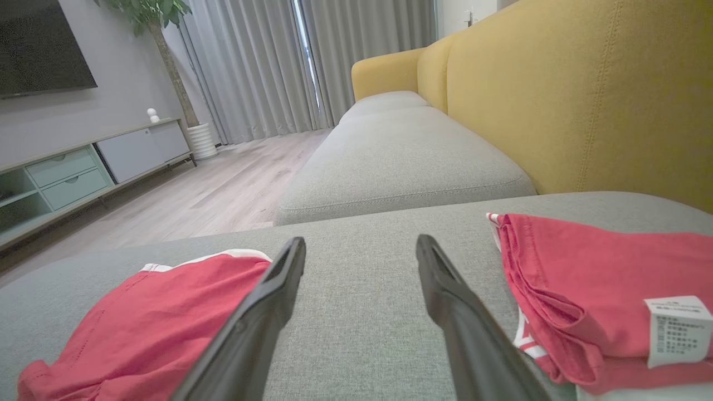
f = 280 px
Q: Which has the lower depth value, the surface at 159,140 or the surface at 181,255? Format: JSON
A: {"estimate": "surface at 181,255"}
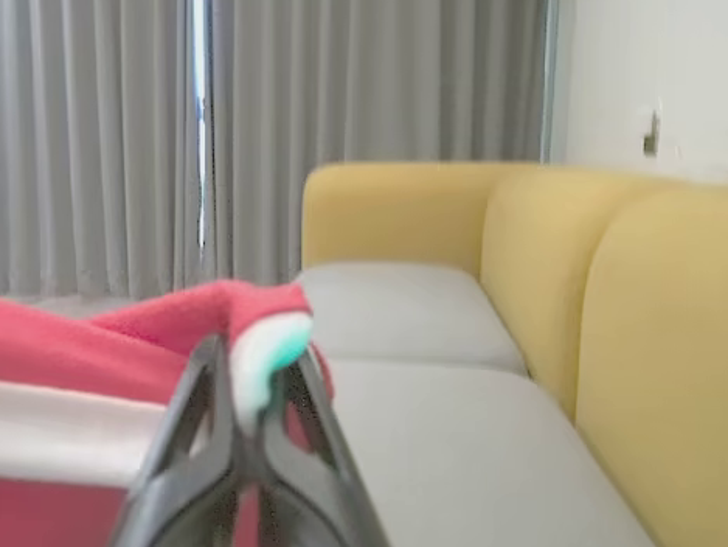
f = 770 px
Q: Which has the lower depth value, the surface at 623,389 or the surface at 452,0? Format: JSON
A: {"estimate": "surface at 623,389"}
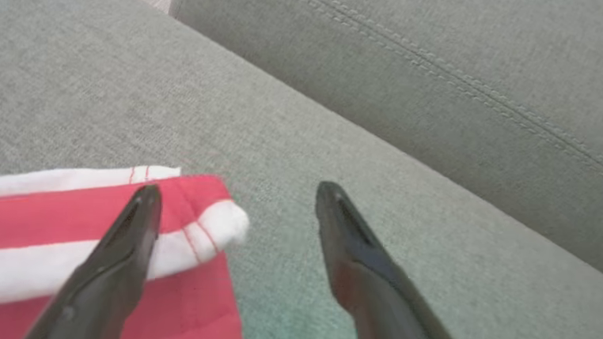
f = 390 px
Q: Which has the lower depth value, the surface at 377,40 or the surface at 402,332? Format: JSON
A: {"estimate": "surface at 402,332"}
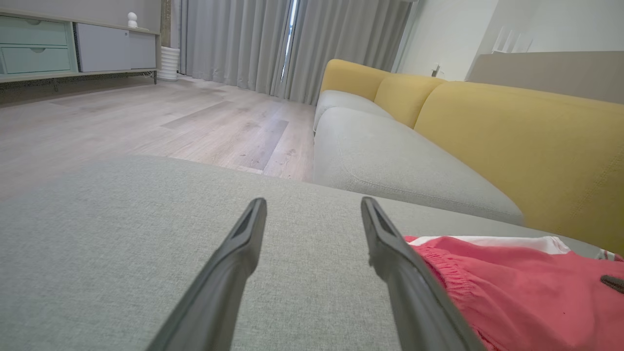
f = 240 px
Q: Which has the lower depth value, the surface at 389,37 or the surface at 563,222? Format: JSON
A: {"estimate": "surface at 563,222"}
